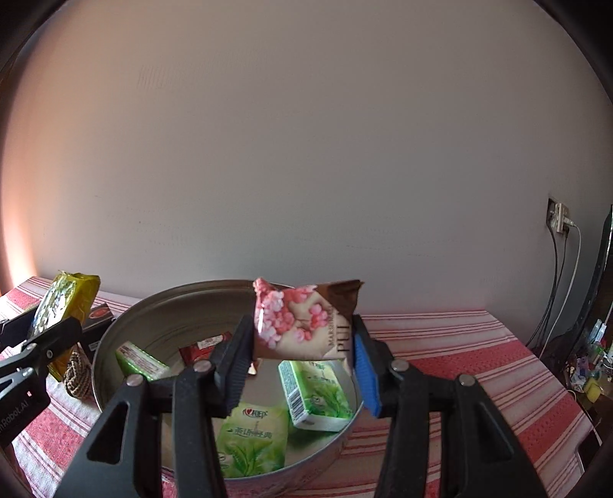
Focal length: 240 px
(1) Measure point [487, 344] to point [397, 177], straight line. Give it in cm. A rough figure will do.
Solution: 31
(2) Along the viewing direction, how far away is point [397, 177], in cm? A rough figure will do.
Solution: 30
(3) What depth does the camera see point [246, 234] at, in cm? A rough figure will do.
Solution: 33
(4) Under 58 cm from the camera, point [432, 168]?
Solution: yes
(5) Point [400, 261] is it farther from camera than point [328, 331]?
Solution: yes
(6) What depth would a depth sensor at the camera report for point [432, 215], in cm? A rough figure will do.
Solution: 32
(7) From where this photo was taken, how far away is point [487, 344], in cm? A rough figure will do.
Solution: 28
